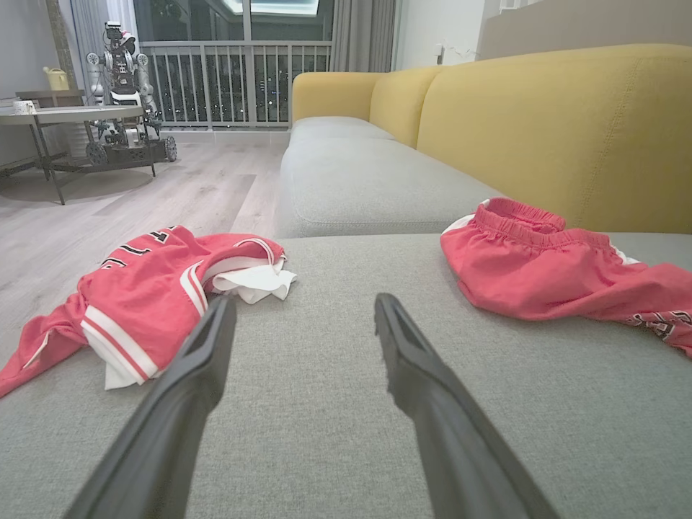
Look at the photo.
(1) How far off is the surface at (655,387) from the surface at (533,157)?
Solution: 74.5cm
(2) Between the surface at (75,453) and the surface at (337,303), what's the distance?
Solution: 24.7cm
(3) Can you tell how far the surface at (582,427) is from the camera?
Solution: 25.7cm
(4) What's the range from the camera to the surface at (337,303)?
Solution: 36.2cm
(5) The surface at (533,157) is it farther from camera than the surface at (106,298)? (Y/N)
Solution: Y
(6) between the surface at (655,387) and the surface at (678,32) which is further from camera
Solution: the surface at (678,32)
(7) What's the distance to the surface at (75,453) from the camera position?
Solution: 20.5cm
